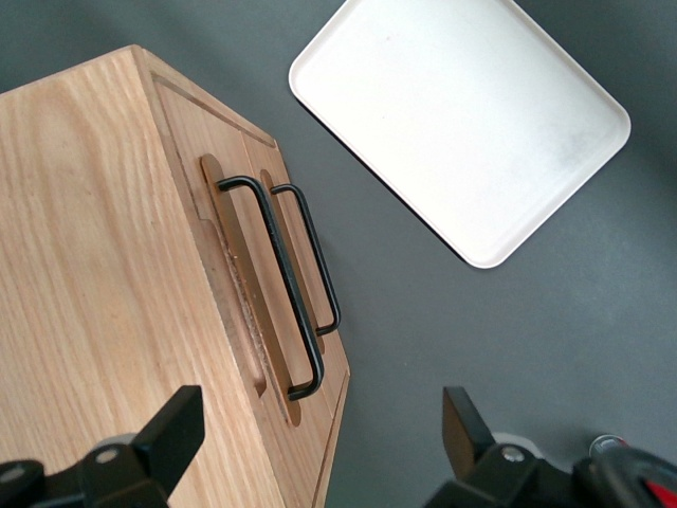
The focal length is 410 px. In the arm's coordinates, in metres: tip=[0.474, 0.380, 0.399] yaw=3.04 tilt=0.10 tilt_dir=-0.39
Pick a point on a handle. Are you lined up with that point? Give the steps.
Handle: pixel (297, 392)
Going straight down, the gripper lands at: (366, 262)
Error right in the image: about -0.038 m
Error up in the image: about -0.060 m
Image right, in the arm's axes = (cos(yaw), sin(yaw)) = (cos(3.04), sin(3.04)) = (-0.995, 0.101)
Image up, in the arm's axes = (-sin(yaw), cos(yaw)) = (-0.101, -0.995)
Move = error right * image right + error up * image up = -0.038 * (-0.995, 0.101) + (-0.060) * (-0.101, -0.995) = (0.044, 0.056) m
Target = tip + move = (0.474, 0.380) + (0.044, 0.056) = (0.518, 0.436) m
Distance to move = sqrt(0.044^2 + 0.056^2) = 0.071 m
Lined up (within 0.02 m)? 0.071 >= 0.02, so no
